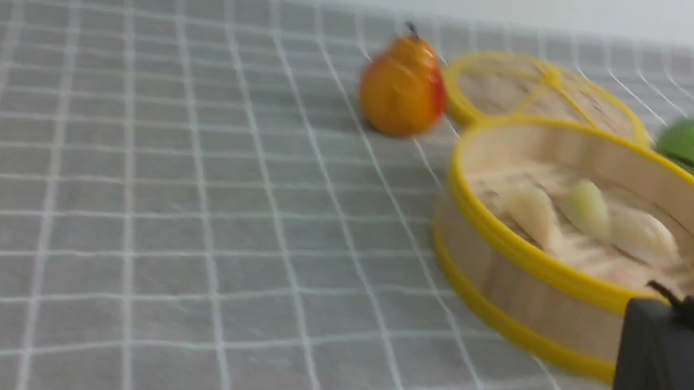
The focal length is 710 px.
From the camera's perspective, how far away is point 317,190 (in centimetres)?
55.7

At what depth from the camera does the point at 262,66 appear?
724mm

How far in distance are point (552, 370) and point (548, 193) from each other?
0.555 feet

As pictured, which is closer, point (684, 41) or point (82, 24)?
point (82, 24)

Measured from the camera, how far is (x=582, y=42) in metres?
0.898

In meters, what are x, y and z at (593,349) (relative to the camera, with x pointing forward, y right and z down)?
(0.425, 0.150, 0.094)

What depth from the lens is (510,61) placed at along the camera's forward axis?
2.810 ft

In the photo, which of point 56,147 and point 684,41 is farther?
point 684,41

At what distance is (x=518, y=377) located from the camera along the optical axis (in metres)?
0.431

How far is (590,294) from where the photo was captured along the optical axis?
0.405 meters

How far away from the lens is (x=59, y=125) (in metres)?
0.558

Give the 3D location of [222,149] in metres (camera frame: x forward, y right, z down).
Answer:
(0.577, -0.100, -0.036)

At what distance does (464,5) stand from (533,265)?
0.490 m

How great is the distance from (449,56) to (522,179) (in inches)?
12.84

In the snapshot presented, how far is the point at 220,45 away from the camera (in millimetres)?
753

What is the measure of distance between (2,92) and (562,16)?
63.3cm

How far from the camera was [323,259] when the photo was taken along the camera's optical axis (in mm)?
488

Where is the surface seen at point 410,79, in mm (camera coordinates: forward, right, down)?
(606, 55, -100)

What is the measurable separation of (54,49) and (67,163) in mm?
193

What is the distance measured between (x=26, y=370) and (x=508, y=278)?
27.3 centimetres

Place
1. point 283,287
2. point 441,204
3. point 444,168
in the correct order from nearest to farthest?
1. point 283,287
2. point 441,204
3. point 444,168

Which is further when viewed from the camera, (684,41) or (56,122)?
(684,41)

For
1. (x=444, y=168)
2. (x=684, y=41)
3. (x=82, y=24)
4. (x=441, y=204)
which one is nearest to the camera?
(x=441, y=204)
